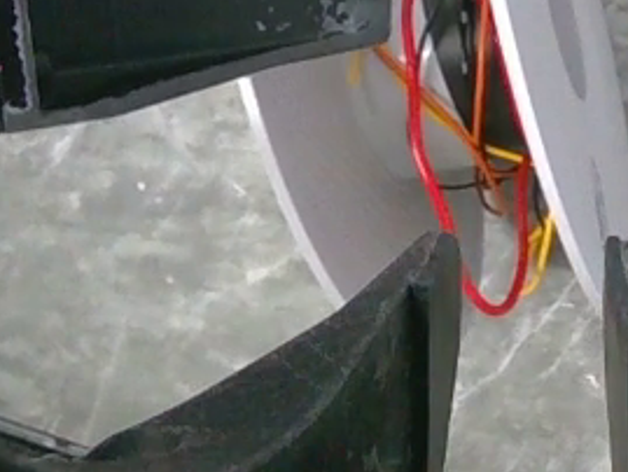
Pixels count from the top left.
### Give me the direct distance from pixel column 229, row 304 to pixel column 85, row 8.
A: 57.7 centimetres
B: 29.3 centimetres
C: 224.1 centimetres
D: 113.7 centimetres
B

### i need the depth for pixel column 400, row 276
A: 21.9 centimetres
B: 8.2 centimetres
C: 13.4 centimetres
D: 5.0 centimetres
C

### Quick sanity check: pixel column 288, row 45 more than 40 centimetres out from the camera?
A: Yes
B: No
B

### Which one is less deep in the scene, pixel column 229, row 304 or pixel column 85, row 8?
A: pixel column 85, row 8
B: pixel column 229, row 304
A

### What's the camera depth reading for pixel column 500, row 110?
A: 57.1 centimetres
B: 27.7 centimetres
B

